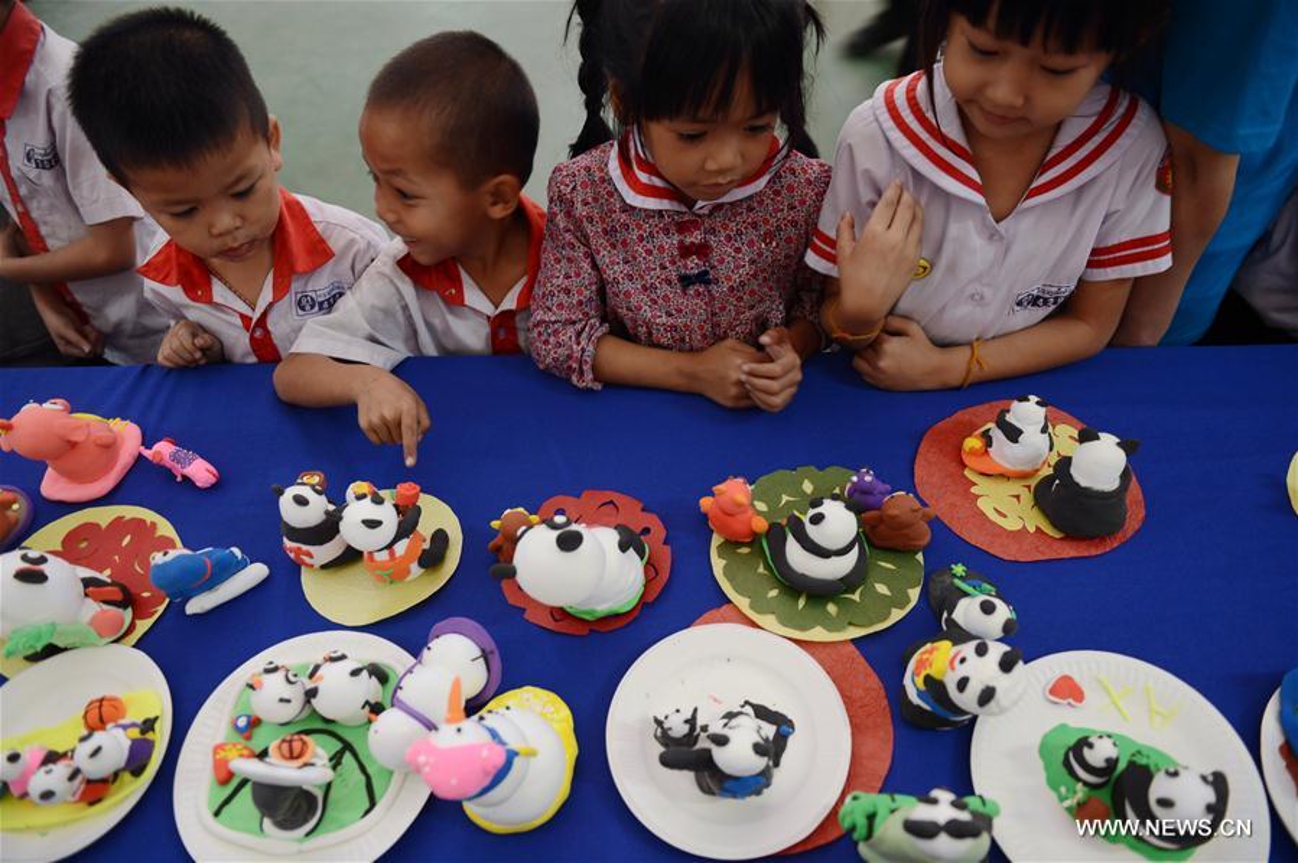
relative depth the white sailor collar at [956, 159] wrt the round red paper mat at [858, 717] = 4.2 inches.
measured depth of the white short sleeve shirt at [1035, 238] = 30.2 inches.
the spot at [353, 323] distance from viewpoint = 33.6 inches.
